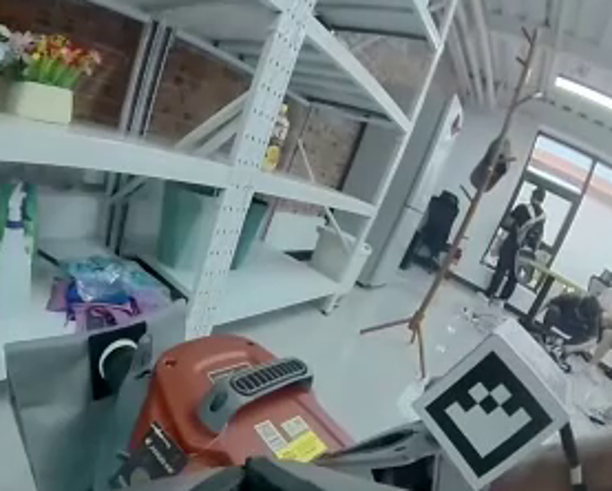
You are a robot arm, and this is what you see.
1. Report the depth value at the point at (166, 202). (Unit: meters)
1.08 meters.
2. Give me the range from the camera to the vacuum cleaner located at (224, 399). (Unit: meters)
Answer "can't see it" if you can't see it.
0.26 meters.
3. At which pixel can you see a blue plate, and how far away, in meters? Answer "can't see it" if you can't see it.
can't see it
